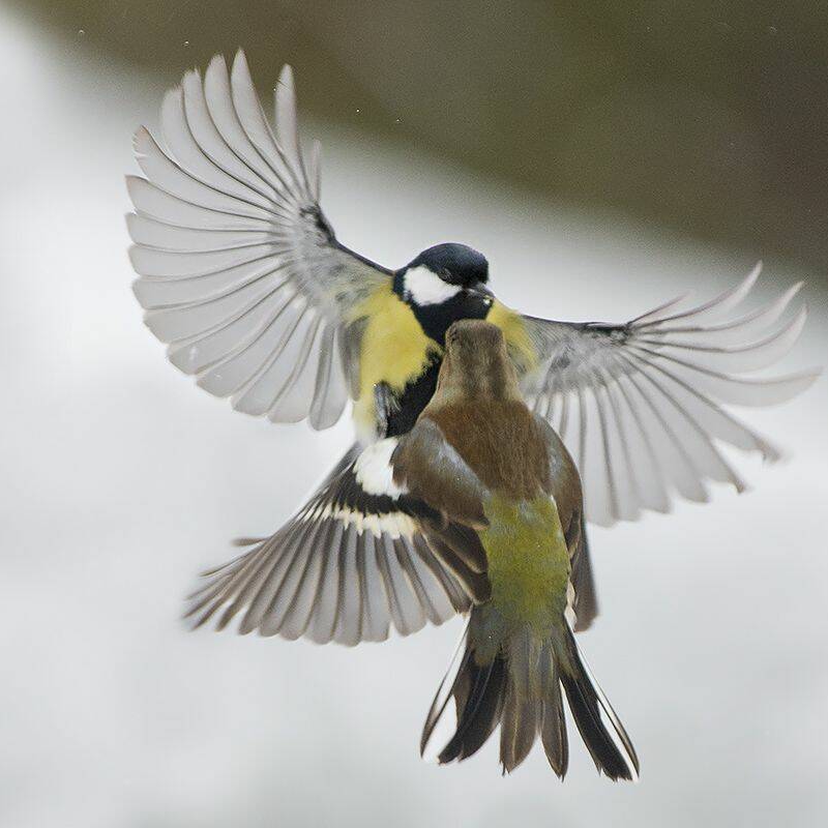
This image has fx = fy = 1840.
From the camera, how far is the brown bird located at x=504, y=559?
Approximately 592 mm
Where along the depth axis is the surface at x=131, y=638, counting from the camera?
Approximately 823 mm
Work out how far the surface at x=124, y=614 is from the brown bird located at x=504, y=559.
Approximately 287 mm
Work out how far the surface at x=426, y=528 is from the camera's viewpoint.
Approximately 567 mm
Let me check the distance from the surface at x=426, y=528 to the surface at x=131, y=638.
Approximately 298 mm
